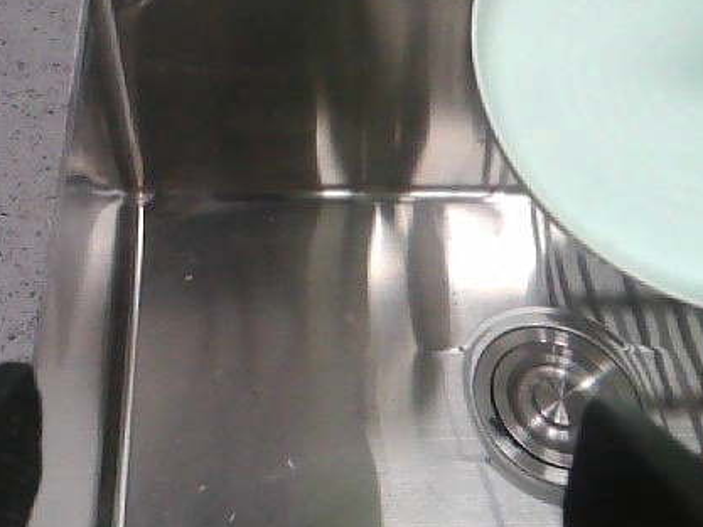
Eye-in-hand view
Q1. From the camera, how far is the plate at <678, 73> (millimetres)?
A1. Its depth is about 332 mm.

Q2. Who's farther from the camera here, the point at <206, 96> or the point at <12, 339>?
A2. Farther: the point at <206, 96>

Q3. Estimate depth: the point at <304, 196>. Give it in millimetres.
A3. Around 433 mm.

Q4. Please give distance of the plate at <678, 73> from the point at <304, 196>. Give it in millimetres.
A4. ~185 mm

